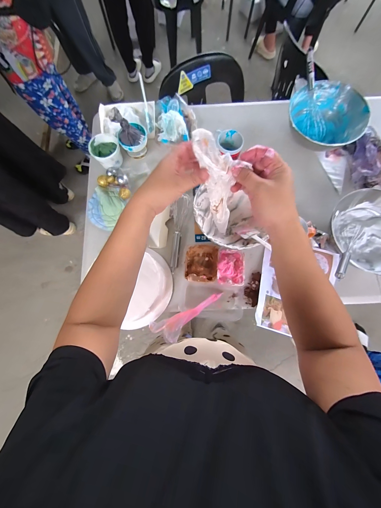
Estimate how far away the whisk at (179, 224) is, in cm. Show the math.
Opposite edges: (186, 193), (171, 271)
Actual size: about 24.4 cm
Apparent size = sqrt((186 - 171)^2 + (271 - 193)^2) = 79 px
Focal length: about 200 px
Depth = focal length * actual size / apparent size = 200 * 24.4 / 79 = 61.8 cm
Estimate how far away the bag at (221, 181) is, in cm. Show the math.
Opposite edges: (195, 129), (225, 233)
Actual size: about 18.4 cm
Apparent size = sqrt((225 - 195)^2 + (233 - 129)^2) = 108 px
Depth = focal length * actual size / apparent size = 200 * 18.4 / 108 = 34.1 cm
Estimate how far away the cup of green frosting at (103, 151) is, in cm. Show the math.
Opposite edges: (106, 134), (106, 169)
Actual size: about 11.8 cm
Apparent size = 169 - 134 = 35 px
Depth = focal length * actual size / apparent size = 200 * 11.8 / 35 = 67.4 cm
